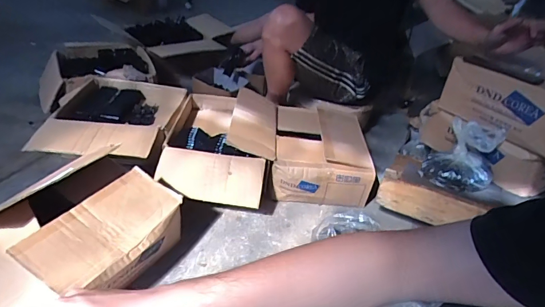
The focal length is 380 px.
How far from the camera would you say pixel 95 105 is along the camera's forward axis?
1.208 m

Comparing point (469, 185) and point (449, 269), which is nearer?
point (449, 269)

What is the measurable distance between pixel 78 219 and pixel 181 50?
1.085 metres

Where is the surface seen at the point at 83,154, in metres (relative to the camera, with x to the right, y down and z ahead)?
(-0.470, 0.004, 0.953)

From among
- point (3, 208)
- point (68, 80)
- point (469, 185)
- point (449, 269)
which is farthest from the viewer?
point (68, 80)

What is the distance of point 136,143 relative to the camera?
1.024m

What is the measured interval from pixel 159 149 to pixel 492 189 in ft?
2.805

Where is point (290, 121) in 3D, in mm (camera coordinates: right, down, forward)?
(58, -103, 1244)

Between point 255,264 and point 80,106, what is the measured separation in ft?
3.384

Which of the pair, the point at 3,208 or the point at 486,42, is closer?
the point at 3,208

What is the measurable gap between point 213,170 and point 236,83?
2.423ft

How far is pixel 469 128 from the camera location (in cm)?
93.5

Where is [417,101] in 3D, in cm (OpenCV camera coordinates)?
(60.6, -21.9, 160.3)

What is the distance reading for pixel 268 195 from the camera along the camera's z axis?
1.077 m

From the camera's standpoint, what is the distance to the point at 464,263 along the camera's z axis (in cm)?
33.9

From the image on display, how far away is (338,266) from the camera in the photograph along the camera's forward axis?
36.7 cm

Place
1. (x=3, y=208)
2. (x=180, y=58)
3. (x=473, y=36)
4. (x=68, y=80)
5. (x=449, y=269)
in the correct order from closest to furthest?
(x=449, y=269)
(x=3, y=208)
(x=473, y=36)
(x=68, y=80)
(x=180, y=58)

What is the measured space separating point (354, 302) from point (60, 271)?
51.9 cm

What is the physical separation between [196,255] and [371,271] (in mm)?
593

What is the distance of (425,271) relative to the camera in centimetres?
35.7

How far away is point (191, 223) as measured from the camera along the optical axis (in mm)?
970

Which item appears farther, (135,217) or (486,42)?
(486,42)

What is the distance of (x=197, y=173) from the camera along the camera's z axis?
0.961 m
